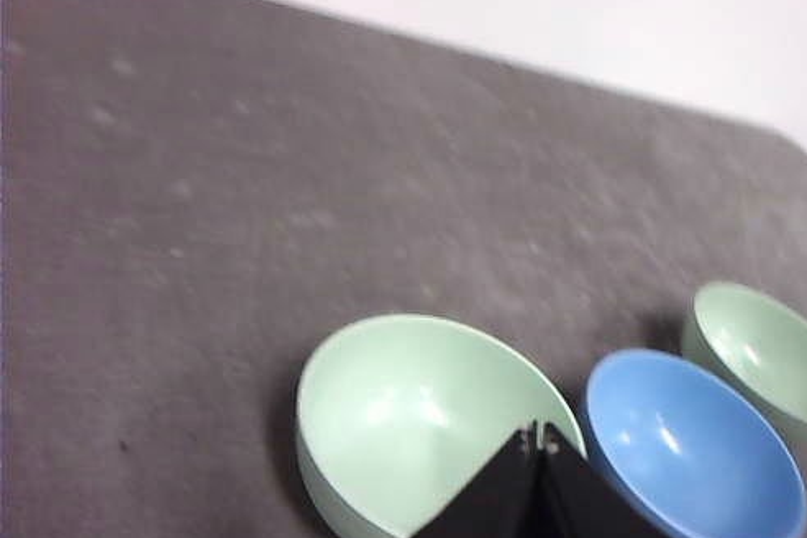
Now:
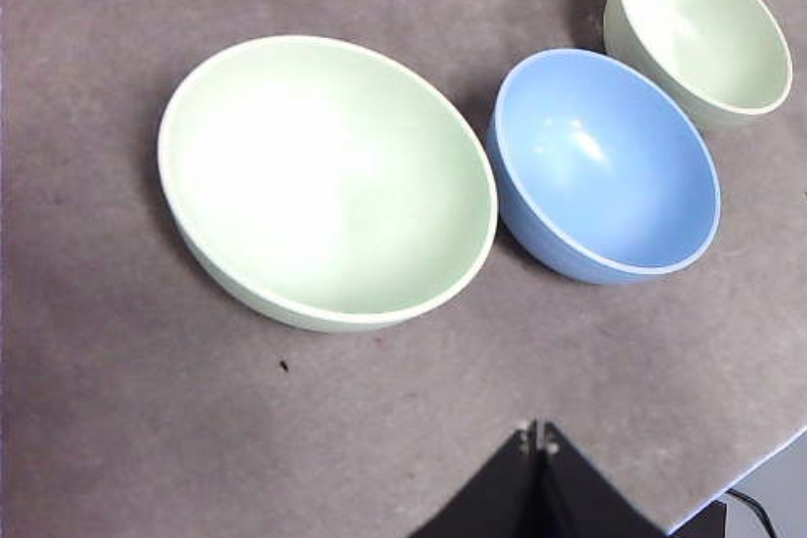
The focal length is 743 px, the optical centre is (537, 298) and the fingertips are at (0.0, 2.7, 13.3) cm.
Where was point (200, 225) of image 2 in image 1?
[322, 455]
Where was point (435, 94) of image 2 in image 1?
[532, 368]
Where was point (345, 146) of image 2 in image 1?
[446, 412]
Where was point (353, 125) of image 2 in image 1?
[456, 394]
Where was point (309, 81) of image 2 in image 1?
[426, 354]
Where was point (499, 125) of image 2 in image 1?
[589, 404]
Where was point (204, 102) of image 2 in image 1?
[342, 359]
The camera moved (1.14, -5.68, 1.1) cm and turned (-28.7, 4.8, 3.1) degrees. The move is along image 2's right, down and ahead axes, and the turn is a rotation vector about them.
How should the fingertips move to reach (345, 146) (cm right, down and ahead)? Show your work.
Same point in image 1: (446, 412)
Lens distortion: small
Without the rotation = (446, 412) rotated by (28.7, -4.8, -3.1) degrees = (371, 34)
Parallax in y = 34 − 146 = -112 px
Pixels from centre = 34 − 298 = -264 px
Depth = (focal length × move down − pixels from centre × move ahead) ÷ parallax = (743 × (-5.68) − (-264) × 1.1) ÷ (-112) = (-4220.24 − (-290.4)) ÷ (-112) = -3929.84 ÷ (-112) = 35.1 cm
Right of the camera = (x − centre x) × depth ÷ focal length = (345 − 537) × 35.1 ÷ 743 = -9.1 cm
Down from the camera = (y − centre y) × depth ÷ focal length = (146 − 298) × 35.1 ÷ 743 = -7.2 cm
Offset = (right, down, depth) − fingertips = (-9.1, -7.2, 35.1) − (0.0, 2.7, 13.3) = (-9.1, -9.9, 21.8) cm
Between the fingers? no
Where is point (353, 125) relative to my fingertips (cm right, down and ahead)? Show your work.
Same point in image 1: (456, 394)
Lens distortion: small
Without the rotation = (456, 394) rotated by (28.7, -4.8, -3.1) degrees = (379, 13)
Parallax in y = 13 − 125 = -112 px
Pixels from centre = 13 − 298 = -285 px
Depth = (focal length × move down − pixels from centre × move ahead) ÷ parallax = (743 × (-5.68) − (-285) × 1.1) ÷ (-112) = (-4220.24 − (-313.5)) ÷ (-112) = -3906.74 ÷ (-112) = 34.9 cm
Right of the camera = (x − centre x) × depth ÷ focal length = (353 − 537) × 34.9 ÷ 743 = -8.6 cm
Down from the camera = (y − centre y) × depth ÷ focal length = (125 − 298) × 34.9 ÷ 743 = -8.1 cm
Offset = (right, down, depth) − fingertips = (-8.6, -8.1, 34.9) − (0.0, 2.7, 13.3) = (-8.6, -10.8, 21.6) cm
Between the fingers? no
